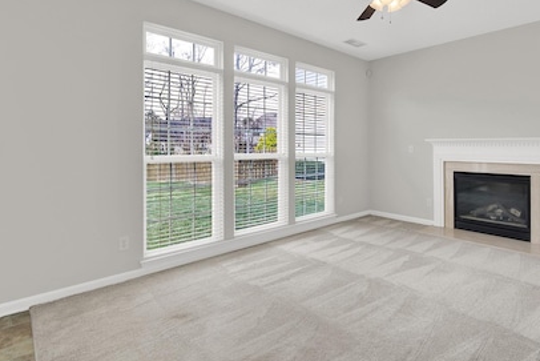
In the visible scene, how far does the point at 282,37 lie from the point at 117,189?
286 centimetres

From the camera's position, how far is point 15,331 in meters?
2.62

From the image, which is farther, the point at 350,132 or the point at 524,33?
the point at 350,132

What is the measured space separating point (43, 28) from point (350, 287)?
345cm

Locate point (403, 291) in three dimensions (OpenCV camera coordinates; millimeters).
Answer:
(1212, 973, 2825)

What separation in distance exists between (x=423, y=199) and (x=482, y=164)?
105cm

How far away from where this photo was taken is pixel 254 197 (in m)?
4.36

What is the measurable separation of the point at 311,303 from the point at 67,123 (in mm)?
2596

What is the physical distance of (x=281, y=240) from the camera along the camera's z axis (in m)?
4.47

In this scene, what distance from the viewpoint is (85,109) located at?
3.05 meters

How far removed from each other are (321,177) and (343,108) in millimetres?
1268

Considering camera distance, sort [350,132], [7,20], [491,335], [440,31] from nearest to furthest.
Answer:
1. [491,335]
2. [7,20]
3. [440,31]
4. [350,132]

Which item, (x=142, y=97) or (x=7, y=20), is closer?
(x=7, y=20)

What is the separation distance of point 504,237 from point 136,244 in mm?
4578

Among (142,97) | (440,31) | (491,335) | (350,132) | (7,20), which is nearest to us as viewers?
(491,335)

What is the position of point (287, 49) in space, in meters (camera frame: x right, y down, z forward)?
(0.29, -1.88, 4.45)

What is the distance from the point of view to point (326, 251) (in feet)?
13.0

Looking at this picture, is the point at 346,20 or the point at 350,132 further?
the point at 350,132

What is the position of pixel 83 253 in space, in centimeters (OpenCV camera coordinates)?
(-163, 63, 315)

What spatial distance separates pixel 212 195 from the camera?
3.94 m

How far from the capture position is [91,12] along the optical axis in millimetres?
2997

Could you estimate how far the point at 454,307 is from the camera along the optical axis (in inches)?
98.5

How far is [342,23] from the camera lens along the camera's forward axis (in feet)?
12.9
